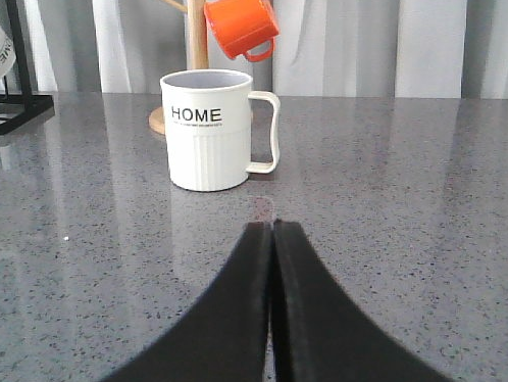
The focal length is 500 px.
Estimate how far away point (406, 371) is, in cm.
6.1
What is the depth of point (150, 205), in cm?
43.0
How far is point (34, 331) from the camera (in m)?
0.288
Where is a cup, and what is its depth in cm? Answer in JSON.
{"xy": [206, 107], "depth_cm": 42.0}
